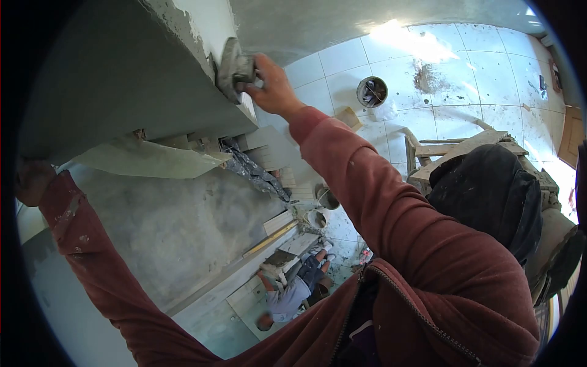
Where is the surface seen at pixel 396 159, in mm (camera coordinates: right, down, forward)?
(903, -276, 1643)

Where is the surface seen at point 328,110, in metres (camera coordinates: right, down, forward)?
(0.278, -0.830, 1.884)

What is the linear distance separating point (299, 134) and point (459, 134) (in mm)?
1684

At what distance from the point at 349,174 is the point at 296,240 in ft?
8.162

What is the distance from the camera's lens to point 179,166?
55.2 centimetres

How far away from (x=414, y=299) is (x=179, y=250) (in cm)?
217.3

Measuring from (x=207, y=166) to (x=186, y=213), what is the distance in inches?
56.41

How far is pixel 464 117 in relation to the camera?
1095 mm

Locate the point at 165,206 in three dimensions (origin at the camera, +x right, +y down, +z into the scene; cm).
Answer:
(-143.9, 19.7, 158.3)

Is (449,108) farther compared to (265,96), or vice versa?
(449,108)

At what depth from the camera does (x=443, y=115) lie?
1195 millimetres

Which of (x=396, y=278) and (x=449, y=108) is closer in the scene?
(x=396, y=278)

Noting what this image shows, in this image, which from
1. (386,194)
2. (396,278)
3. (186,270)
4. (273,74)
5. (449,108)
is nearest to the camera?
(396,278)

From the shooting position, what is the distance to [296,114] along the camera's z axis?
272mm

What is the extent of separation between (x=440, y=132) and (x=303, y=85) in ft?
5.155

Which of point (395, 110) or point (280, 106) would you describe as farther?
point (395, 110)

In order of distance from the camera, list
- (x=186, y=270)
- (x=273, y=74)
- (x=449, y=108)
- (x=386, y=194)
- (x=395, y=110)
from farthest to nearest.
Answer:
(x=186, y=270), (x=395, y=110), (x=449, y=108), (x=273, y=74), (x=386, y=194)

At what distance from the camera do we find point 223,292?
6.154ft

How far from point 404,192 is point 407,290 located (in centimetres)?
12.9

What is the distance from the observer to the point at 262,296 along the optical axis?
2.420 metres

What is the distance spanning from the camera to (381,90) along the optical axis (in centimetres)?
141.9

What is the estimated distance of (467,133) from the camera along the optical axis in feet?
3.686

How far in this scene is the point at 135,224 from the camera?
1.319 meters
